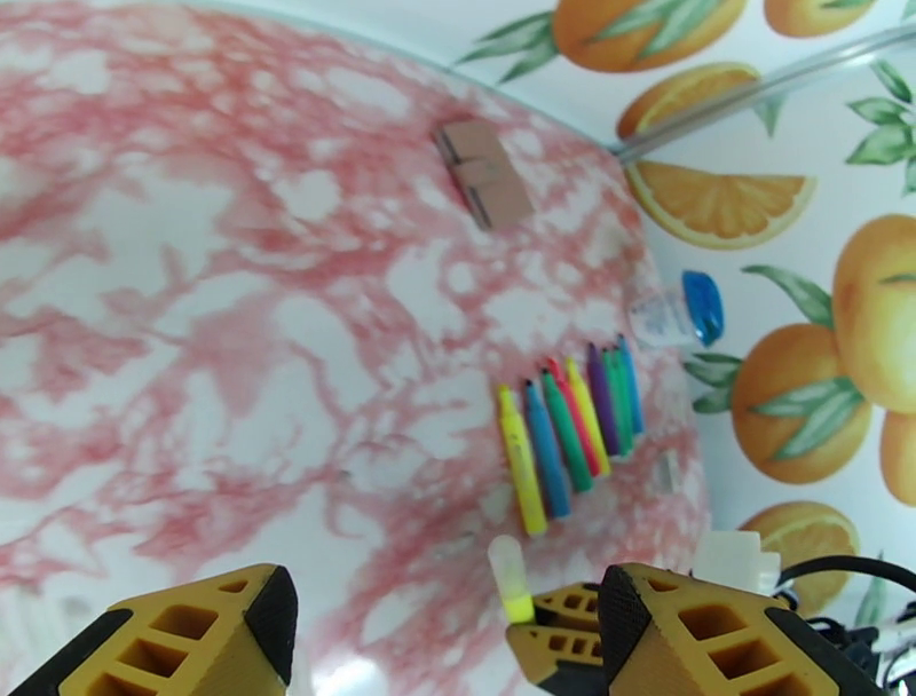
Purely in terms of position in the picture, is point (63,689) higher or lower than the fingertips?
Lower.
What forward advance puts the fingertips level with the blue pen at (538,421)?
0.261 m.
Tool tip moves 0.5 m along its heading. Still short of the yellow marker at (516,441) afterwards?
No.
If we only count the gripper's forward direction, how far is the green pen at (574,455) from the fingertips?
0.268 m.
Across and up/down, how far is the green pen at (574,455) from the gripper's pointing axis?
0.110 m right / 0.185 m down.
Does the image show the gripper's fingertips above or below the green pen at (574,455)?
Below.
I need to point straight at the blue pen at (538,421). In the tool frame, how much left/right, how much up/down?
0.072 m right / 0.142 m down.
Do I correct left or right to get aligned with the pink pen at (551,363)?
Right.
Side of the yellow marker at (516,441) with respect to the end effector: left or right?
Right.
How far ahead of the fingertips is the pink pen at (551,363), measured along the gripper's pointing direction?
0.320 m.
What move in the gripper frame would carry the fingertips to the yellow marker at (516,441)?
0.050 m right / 0.140 m down / 0.233 m forward.
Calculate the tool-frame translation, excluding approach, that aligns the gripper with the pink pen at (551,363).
0.091 m right / 0.120 m down.
